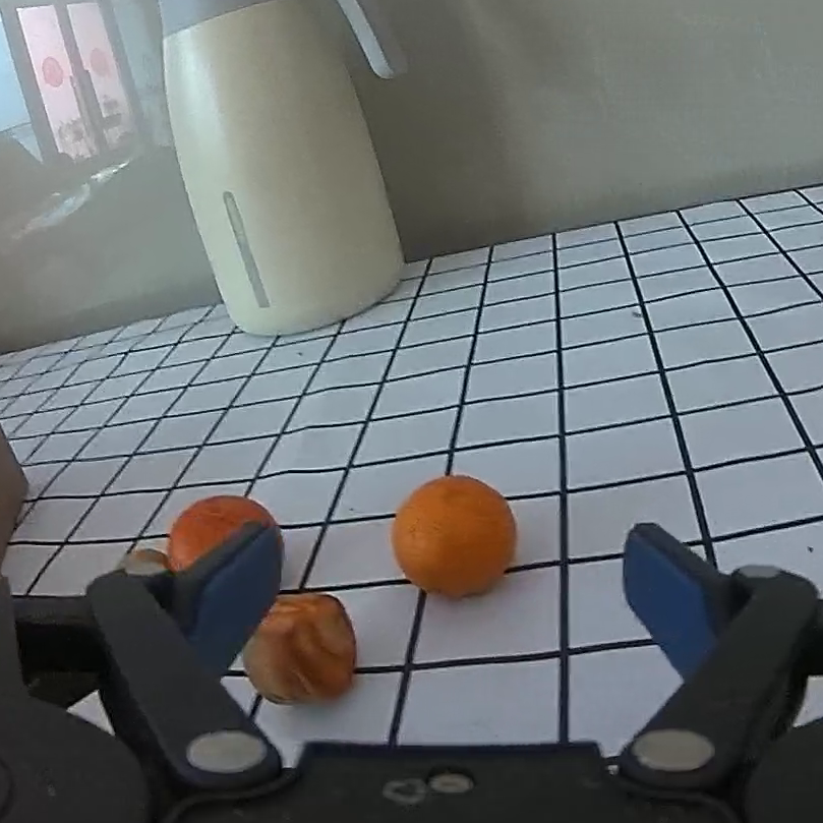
how wide is the orange @ (x=457, y=526), more than 3.7 in?
no
closer to camera: the orange @ (x=457, y=526) or the jug @ (x=276, y=154)?
the orange
